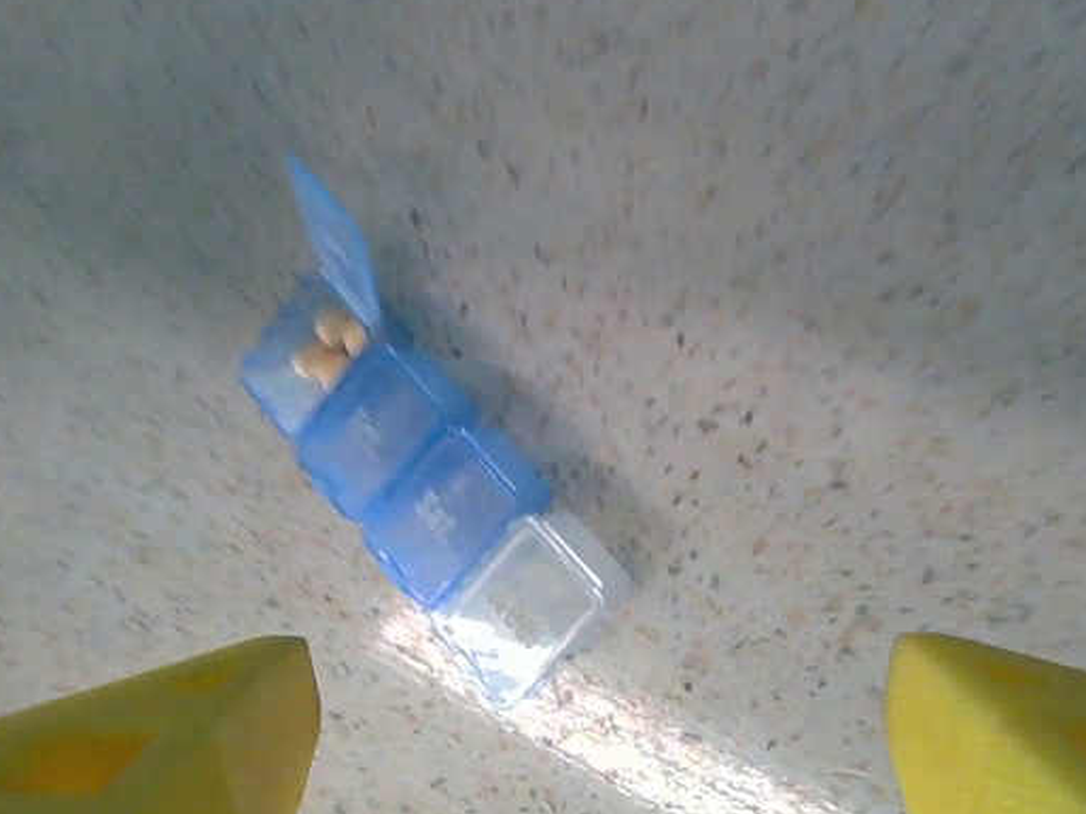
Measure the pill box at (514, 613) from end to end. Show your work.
Real size ≈ 4.1 cm
Opposite edges: (460, 662), (597, 542)
Size in pixels = √((597 - 460)² + (662 - 542)²) = 182 px
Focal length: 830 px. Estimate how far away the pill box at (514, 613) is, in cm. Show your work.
Distance = focal length × real size / size in pixels = 830 × 4.1 / 182 = 18.7 cm
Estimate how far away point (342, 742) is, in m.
0.230
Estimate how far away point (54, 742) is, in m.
0.070
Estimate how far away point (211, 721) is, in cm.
7.1
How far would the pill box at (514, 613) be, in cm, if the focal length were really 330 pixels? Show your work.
Distance = focal length × real size / size in pixels = 330 × 4.1 / 182 = 7.4 cm
